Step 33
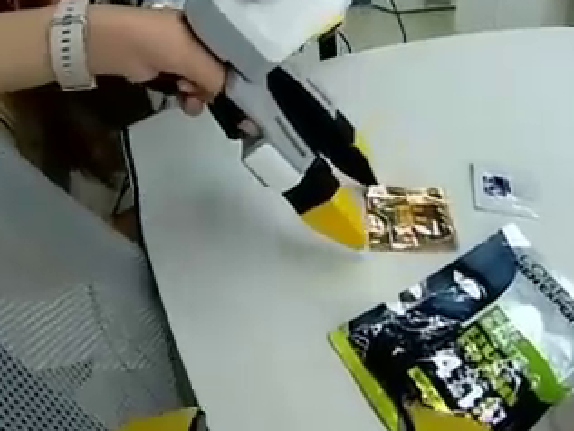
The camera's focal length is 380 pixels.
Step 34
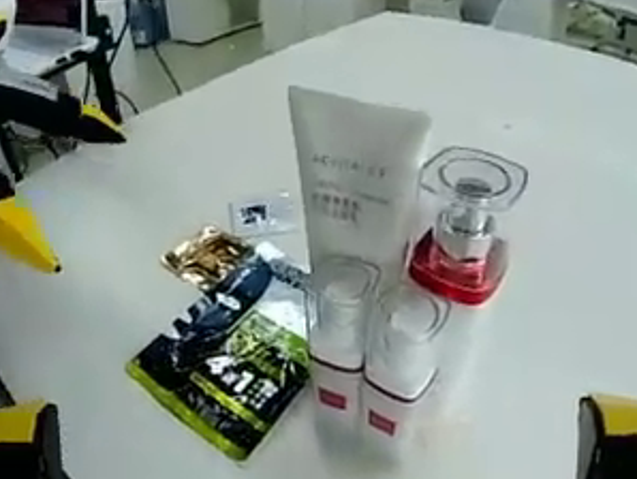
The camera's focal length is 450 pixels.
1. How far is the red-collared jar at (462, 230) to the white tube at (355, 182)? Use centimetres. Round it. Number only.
5
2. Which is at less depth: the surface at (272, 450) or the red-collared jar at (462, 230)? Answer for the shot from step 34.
red-collared jar at (462, 230)
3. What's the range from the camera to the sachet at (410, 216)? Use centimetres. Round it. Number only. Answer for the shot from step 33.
27
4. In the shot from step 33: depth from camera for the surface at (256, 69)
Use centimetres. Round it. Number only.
19
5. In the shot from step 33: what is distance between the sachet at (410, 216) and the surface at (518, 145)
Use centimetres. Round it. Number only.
16
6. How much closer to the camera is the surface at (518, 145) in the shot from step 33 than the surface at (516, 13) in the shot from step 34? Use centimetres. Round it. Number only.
156
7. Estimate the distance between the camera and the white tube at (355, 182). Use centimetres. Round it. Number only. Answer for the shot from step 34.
18
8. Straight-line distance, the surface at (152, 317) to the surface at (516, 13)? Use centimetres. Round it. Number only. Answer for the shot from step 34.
225
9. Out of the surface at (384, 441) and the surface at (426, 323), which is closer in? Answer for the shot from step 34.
surface at (426, 323)
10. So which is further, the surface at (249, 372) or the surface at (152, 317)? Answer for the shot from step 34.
surface at (152, 317)
